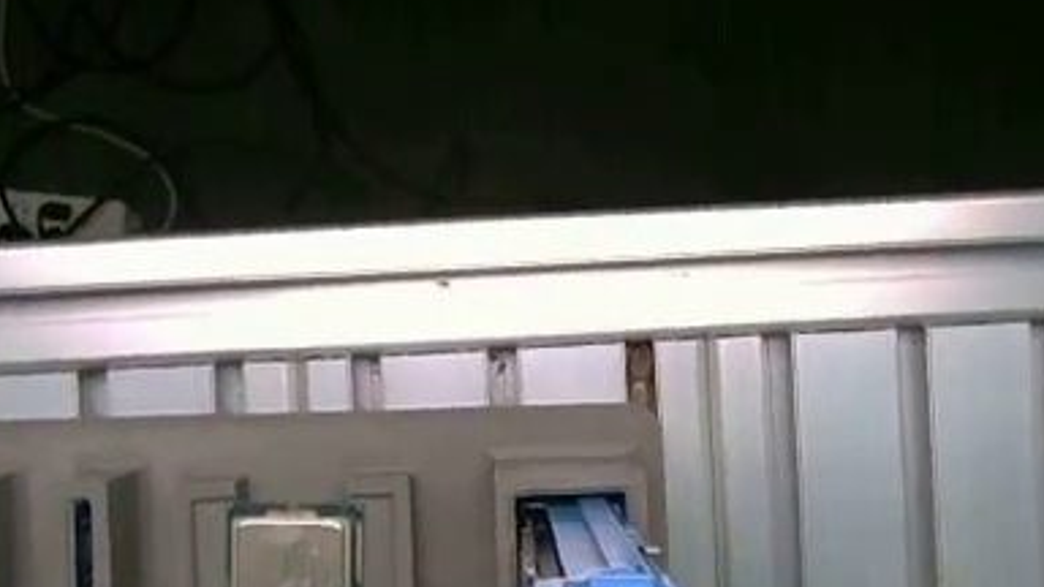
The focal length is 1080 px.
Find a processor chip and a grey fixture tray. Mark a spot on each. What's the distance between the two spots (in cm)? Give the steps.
Processor chip: pixel (297, 574), depth ≈ 29.2 cm
Grey fixture tray: pixel (460, 471), depth ≈ 30.6 cm
Gap in the image plane ≈ 5.1 cm
Depth gap = 30.6 - 29.2 = 1.4 cm
Straight-line distance = √(gap in the image plane² + depth gap²) = √(5.1² + 1.4²) = 5.3 cm
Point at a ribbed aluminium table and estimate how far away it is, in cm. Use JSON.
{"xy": [1029, 471], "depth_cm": 31.5}
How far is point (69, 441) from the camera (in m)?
0.304
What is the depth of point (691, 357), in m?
0.314
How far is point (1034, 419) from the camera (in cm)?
31.5
